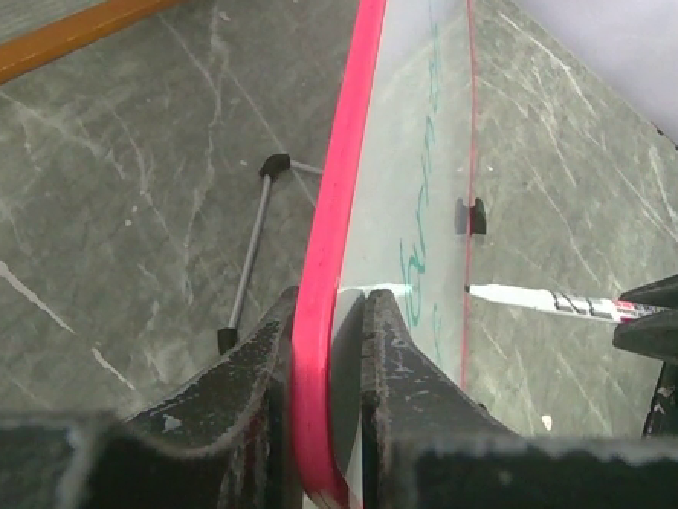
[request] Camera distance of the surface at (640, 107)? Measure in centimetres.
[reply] Approx. 77.6 centimetres
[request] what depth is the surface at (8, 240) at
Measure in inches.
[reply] Approx. 13.9 inches
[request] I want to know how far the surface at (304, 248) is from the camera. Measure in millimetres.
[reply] Approx. 432 millimetres
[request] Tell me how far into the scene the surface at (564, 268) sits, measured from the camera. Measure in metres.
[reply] Approx. 0.536 metres
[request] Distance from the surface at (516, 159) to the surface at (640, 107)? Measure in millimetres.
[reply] Approx. 301 millimetres
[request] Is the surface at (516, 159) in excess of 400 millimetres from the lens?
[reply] Yes
